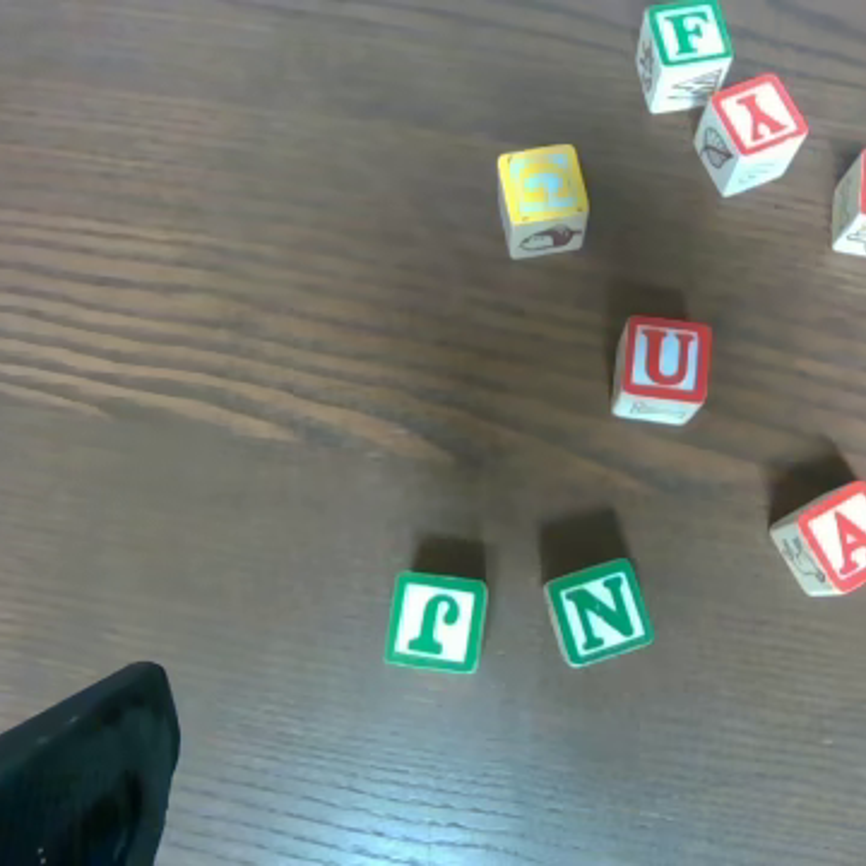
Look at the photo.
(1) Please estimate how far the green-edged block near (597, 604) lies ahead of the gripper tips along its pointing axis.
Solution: about 13.6cm
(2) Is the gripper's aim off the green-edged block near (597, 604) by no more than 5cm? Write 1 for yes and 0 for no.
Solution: 0
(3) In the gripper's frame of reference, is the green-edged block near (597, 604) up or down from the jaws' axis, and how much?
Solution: down 9.2cm
